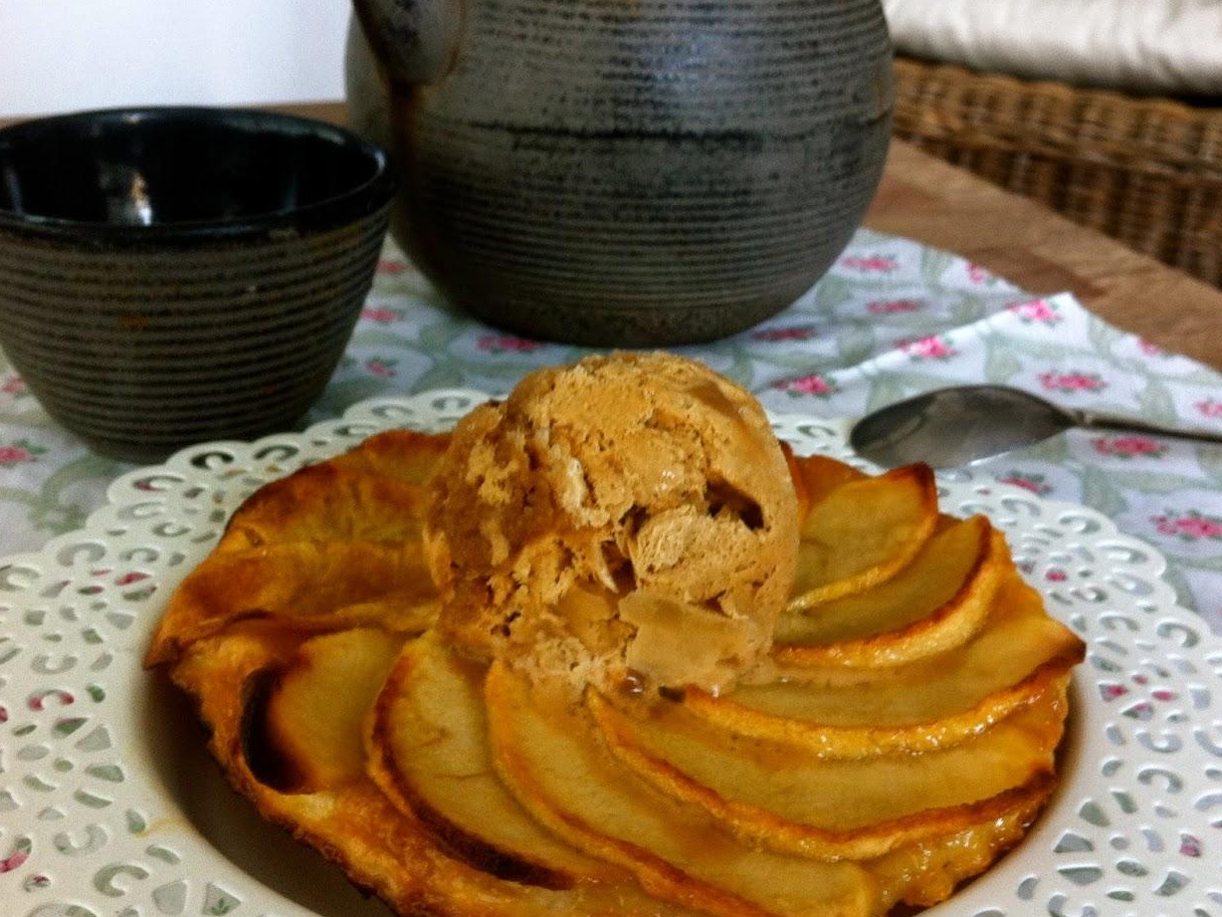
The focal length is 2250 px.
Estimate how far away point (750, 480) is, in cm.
33.8
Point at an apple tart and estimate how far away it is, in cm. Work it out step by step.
Pixel: (626, 762)
Opposite edges: (148, 660), (1053, 756)
Apparent span = √((1053 - 148)² + (756 - 660)²) = 910 px
Physical span ≈ 12.9 cm
Distance = focal length · physical span / apparent span = 2250 · 12.9 / 910 = 31.9 cm
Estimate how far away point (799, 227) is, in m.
0.471
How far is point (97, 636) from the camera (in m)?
0.341
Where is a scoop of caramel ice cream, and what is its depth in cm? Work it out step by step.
Pixel: (616, 525)
Opposite edges: (425, 531), (798, 521)
Apparent span = √((798 - 425)² + (531 - 521)²) = 373 px
Physical span ≈ 5.6 cm
Distance = focal length · physical span / apparent span = 2250 · 5.6 / 373 = 33.8 cm
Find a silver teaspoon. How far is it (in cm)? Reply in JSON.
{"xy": [1021, 424], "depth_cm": 45.1}
